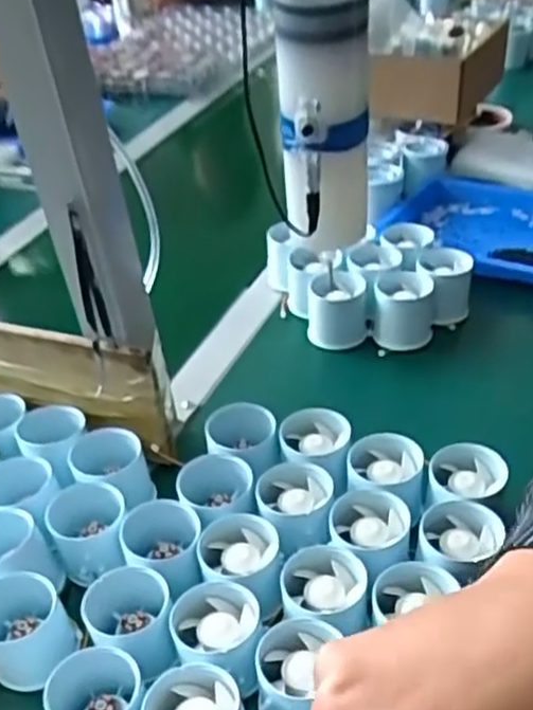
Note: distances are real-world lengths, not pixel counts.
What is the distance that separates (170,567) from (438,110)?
85.6 cm

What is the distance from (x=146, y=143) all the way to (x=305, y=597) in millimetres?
1284

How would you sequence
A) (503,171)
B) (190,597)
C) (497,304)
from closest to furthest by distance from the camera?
(190,597)
(497,304)
(503,171)

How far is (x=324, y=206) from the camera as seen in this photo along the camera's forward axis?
20.92 inches

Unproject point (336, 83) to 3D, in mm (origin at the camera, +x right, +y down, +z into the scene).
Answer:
(43, -159, 487)

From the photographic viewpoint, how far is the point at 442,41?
1.036 meters

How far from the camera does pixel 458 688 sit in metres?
0.192

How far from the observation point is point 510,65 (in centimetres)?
132.9

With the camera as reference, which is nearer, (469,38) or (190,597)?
(190,597)

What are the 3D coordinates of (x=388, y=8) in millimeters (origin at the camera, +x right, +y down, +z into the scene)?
(172, -467, 1137)

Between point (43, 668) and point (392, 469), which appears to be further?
point (392, 469)

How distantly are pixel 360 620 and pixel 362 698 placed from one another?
214 mm

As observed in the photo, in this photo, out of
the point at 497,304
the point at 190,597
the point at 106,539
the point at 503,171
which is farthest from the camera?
the point at 503,171

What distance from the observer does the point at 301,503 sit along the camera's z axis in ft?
1.597

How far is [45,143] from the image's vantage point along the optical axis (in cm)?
47.7

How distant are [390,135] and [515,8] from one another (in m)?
0.571

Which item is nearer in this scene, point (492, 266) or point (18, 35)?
point (18, 35)

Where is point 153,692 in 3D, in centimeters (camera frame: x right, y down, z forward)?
(-6.2, 18.2, 37.4)

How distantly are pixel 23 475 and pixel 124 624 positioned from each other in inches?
6.22

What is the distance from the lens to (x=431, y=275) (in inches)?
27.50

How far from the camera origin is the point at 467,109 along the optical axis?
1143 mm

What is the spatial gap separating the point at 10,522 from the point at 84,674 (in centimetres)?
13.3

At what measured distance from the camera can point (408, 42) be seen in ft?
3.508
